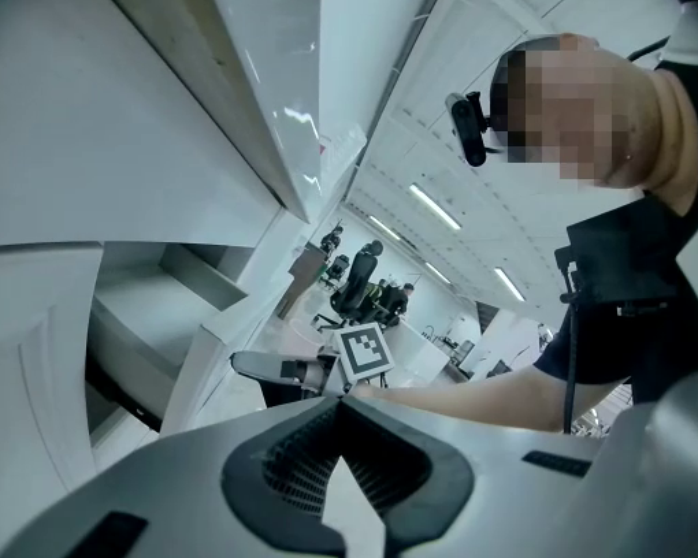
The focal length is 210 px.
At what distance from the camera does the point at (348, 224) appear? around 5636 millimeters
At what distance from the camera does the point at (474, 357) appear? around 5966 millimeters
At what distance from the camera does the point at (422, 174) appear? around 3455 millimeters
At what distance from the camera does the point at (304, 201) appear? around 263 millimeters
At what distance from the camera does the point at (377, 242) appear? around 2268 millimeters
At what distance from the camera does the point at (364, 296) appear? around 2249 millimeters
